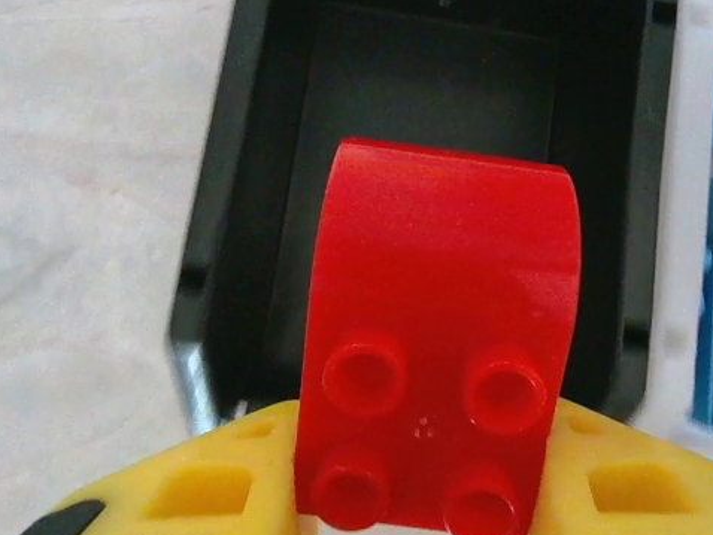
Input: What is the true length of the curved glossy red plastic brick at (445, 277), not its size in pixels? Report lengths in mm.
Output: About 47 millimeters.
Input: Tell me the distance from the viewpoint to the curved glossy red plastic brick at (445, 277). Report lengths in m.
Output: About 0.066 meters.
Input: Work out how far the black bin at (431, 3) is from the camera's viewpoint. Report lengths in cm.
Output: About 22.3 centimeters.
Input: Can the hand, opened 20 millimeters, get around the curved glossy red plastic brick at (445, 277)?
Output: No.
